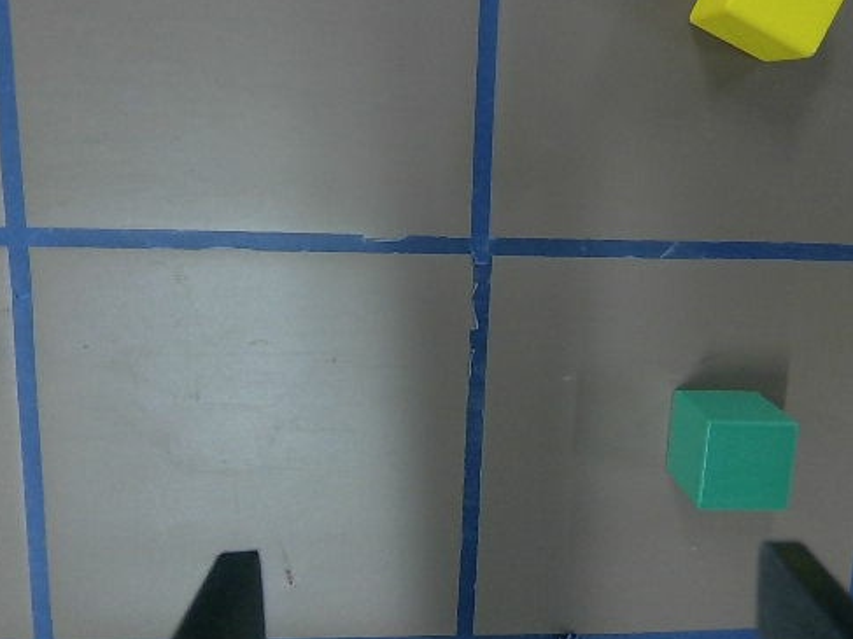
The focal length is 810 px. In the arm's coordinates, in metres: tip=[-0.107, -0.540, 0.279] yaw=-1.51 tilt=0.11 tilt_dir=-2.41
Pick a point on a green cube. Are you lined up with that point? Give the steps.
Green cube: at (729, 457)
Where the gripper would land: (427, 278)
Gap right in the picture: about 0.152 m
Gap up in the picture: about -0.088 m
Picture right, in the arm's axes = (cos(yaw), sin(yaw)) = (cos(-1.51), sin(-1.51)) = (0.061, -0.998)
Picture up, in the arm's axes = (-sin(yaw), cos(yaw)) = (0.998, 0.061)
Move = gap right * picture right + gap up * picture up = 0.152 * (0.061, -0.998) + (-0.088) * (0.998, 0.061) = (-0.079, -0.157) m
Goal = tip + move = (-0.107, -0.540) + (-0.079, -0.157) = (-0.186, -0.697) m
Length of the move = sqrt((-0.079)^2 + (-0.157)^2) = 0.176 m
Lined up (within 0.02 m)? 0.176 >= 0.02, so no
